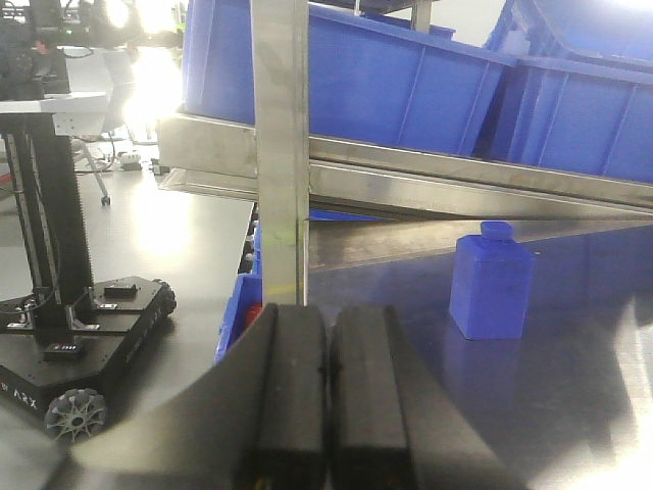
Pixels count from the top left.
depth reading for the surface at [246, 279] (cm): 111.9
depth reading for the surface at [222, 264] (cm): 237.3
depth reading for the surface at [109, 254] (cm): 249.4
